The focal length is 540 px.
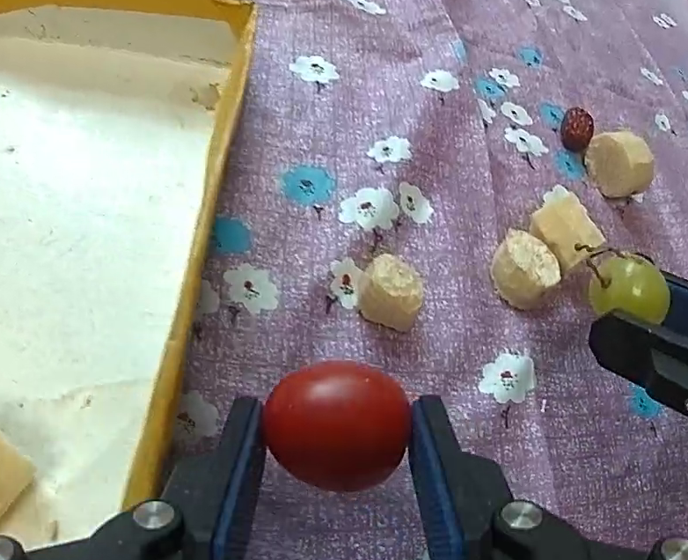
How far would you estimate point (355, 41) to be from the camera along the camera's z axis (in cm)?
29.0

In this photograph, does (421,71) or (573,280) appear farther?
(421,71)

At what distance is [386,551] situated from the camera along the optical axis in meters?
0.162

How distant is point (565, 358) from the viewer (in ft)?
0.728

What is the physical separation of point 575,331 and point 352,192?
11.8 cm

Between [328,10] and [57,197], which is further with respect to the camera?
[328,10]

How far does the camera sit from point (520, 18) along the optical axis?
37.4 centimetres

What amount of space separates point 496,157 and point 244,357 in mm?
170

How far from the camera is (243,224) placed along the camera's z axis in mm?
210

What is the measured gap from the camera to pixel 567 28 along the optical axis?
39.1cm

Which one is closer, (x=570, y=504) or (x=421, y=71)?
(x=570, y=504)

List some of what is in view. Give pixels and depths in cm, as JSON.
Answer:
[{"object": "red tomato", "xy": [337, 423], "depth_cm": 10.7}, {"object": "yellow-rimmed tray", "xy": [201, 230], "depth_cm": 14.9}]

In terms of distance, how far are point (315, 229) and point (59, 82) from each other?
146mm

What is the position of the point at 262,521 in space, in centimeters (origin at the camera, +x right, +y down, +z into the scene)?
(-2.5, 7.5, 15.5)

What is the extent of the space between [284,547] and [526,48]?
34.4 centimetres

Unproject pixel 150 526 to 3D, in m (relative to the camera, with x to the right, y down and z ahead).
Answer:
(-0.030, 0.039, 0.075)

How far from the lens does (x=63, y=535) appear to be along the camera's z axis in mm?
134

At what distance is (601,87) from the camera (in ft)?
1.159
